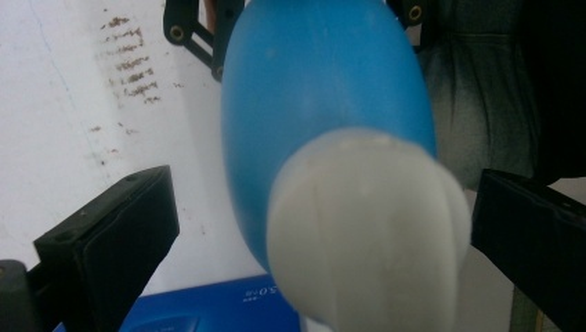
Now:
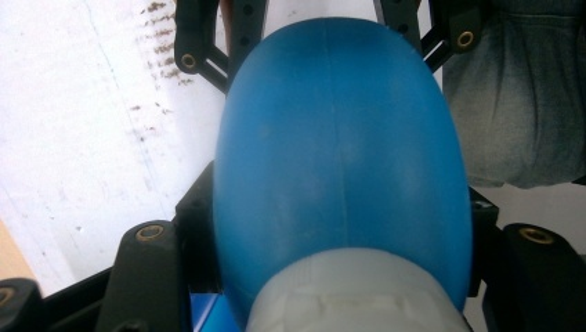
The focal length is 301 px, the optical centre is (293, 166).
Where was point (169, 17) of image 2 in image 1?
[133, 32]
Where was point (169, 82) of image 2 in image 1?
[133, 100]
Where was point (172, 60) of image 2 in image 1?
[136, 76]
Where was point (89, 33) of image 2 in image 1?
[39, 50]
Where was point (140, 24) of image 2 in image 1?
[100, 39]
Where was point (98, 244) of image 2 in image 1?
hidden
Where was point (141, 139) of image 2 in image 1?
[102, 162]
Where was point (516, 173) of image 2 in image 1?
[475, 179]
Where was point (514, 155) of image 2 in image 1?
[473, 161]
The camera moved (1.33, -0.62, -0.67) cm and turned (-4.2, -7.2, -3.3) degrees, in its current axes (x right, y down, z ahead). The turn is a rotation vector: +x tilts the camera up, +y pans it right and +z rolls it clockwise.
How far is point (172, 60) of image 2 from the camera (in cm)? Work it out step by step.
Same point in image 1: (136, 76)
Lens distortion: small
Without the rotation = (136, 76) rotated by (4.2, 7.2, 3.3) degrees = (184, 49)
Disparity in x = 184 − 172 = 12 px
Pixels from centre = 184 − 293 = -109 px
Depth = (focal length × move right − pixels from centre × move ahead) / disparity = (301 × 1.33 − (-109) × (-0.67)) / 12 = (400.33 − 73.03) / 12 = 327.3 / 12 = 27.3 cm
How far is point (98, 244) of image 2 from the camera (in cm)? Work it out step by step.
Same point in image 1: hidden, so can't triangulate
Depth ≈ 35.8 cm
